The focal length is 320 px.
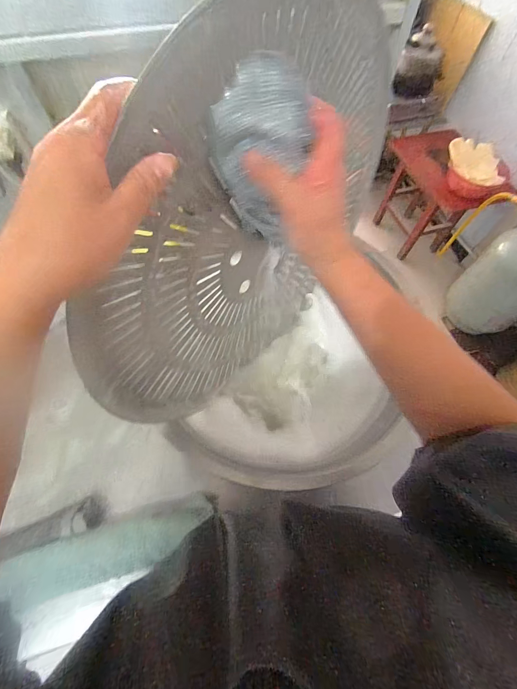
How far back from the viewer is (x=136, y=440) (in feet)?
1.958

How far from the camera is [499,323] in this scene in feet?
4.430

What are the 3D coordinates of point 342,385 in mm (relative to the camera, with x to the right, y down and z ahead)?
(153, 72, 591)

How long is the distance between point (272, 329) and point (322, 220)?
33.9cm

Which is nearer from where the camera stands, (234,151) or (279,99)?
(279,99)

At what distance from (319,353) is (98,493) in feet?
1.504

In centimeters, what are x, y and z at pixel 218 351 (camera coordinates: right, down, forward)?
(-6.3, 0.8, 48.7)

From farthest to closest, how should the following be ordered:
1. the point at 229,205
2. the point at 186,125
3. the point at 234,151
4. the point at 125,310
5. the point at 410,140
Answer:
the point at 410,140 > the point at 229,205 > the point at 125,310 > the point at 234,151 > the point at 186,125

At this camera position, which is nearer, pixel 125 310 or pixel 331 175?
pixel 331 175

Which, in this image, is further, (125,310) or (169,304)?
(169,304)

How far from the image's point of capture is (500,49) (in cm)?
123.5

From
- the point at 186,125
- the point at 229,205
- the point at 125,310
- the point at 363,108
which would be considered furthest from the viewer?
the point at 363,108

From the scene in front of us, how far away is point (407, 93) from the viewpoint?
144.0cm

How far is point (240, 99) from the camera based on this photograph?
22.3 centimetres

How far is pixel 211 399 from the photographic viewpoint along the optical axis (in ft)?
1.759

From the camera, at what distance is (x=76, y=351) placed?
258 millimetres

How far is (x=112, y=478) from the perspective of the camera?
22.43 inches

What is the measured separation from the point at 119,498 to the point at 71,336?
419 millimetres

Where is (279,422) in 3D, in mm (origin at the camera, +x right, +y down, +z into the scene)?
(34, 130, 548)

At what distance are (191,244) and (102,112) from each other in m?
0.151

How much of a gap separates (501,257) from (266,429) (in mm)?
1286

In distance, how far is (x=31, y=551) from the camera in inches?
19.67

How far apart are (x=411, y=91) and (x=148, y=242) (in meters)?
1.821
